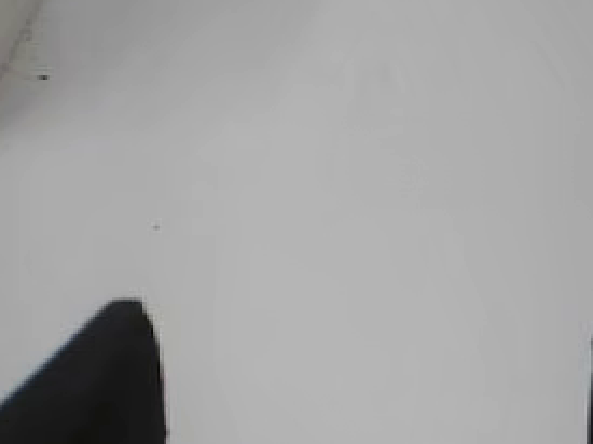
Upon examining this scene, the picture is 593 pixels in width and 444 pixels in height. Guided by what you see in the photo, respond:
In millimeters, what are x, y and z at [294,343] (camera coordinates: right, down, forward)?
(-1, 42, 366)

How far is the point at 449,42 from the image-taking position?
43.6 centimetres

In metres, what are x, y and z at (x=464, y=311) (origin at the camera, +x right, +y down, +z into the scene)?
(0.059, 0.031, 0.367)

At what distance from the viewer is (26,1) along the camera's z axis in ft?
1.502

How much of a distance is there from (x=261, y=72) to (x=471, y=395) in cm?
16.3

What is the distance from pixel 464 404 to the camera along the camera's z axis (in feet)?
1.145

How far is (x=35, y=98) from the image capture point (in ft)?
1.432

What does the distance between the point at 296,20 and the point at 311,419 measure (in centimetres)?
18.0

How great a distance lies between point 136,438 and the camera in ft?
0.363

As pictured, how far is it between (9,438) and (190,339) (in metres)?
0.280

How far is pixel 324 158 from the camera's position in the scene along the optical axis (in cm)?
40.9

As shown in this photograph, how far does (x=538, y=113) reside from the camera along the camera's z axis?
41.2cm

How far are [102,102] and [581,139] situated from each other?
0.628ft

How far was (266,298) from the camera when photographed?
14.85 inches

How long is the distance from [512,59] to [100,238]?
0.179 metres

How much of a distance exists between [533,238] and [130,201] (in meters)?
0.151

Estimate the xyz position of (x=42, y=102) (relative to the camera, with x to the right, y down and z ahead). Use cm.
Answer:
(-10.2, -4.8, 43.5)

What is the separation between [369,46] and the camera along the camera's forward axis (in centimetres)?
43.8
